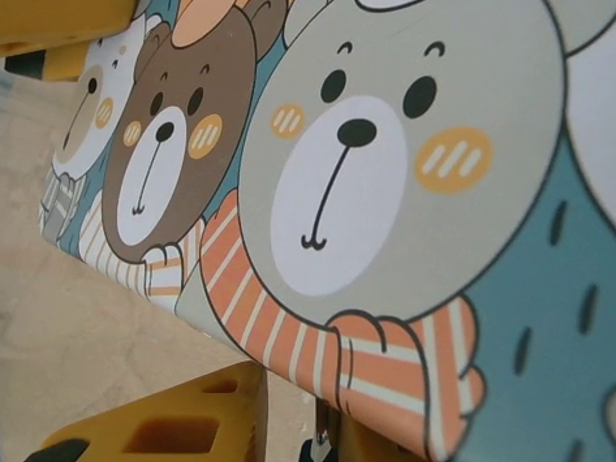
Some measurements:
* **farthest of the surface at (364, 284) and the surface at (22, 266):** surface at (22, 266)
* **more remote of the surface at (244, 210) and the surface at (50, 29):** surface at (50, 29)
* **the surface at (240, 241) camera range (cm):** 6.6
* **the surface at (358, 432) observed depth (cm):** 6.9
